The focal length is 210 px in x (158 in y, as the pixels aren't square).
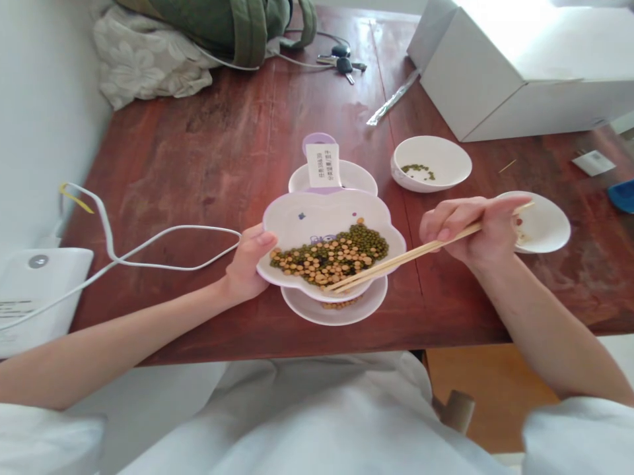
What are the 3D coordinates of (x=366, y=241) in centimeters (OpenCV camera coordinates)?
(5.6, 0.7, 23.1)

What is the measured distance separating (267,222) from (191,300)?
0.14 m

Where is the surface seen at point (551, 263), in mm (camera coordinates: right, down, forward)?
(373, 56, 313)

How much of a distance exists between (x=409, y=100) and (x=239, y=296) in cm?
55.7

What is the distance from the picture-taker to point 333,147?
18.4cm

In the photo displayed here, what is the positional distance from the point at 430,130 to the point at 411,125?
0.130ft

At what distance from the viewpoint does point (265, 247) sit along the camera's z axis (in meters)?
0.17

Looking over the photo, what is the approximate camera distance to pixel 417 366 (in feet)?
1.38

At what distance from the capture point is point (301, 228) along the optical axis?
22.7 cm

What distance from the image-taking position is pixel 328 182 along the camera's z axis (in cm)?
18.8

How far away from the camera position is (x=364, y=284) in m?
0.21

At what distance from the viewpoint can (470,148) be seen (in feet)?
1.24

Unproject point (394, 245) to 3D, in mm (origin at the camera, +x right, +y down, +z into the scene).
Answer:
(81, 11, 215)

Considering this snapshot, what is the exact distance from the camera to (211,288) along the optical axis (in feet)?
0.76

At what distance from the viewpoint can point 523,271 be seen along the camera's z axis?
0.21m

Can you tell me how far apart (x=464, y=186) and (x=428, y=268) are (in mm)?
205

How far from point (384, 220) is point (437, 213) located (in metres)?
0.05

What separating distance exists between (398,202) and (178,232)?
336 millimetres
